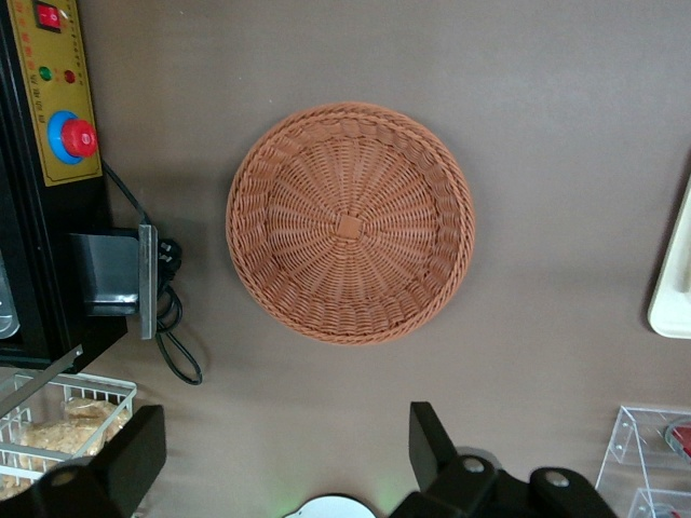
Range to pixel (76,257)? 503 millimeters
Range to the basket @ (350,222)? 527 millimeters
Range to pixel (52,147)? 449 millimeters
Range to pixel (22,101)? 411 millimeters
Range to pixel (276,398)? 644 millimeters
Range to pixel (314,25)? 472 millimeters
